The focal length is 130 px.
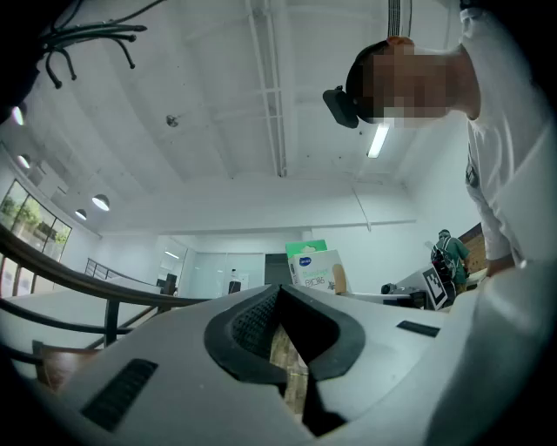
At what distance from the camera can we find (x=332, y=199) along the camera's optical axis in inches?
107.87

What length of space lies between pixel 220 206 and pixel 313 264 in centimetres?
301.2

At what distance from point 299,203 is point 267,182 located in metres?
0.97

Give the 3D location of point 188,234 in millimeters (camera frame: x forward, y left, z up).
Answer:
(2724, 2144, -300)

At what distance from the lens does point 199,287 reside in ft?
12.42

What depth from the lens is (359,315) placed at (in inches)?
2.18

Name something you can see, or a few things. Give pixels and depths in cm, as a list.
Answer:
- box (314, 266): 16.1 cm

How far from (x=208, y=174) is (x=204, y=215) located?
1279 mm

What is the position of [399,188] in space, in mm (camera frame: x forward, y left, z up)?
(2838, -3277, 921)

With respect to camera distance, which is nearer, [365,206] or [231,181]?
[365,206]

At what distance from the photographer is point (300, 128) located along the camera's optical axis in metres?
2.25

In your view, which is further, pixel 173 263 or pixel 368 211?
pixel 173 263

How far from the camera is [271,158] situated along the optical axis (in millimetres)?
2924

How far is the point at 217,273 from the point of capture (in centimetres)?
401.1

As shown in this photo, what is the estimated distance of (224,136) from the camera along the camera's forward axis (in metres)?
2.40

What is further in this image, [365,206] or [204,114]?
[365,206]

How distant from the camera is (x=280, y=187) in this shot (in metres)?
2.96

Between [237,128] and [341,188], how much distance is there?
2.64 m
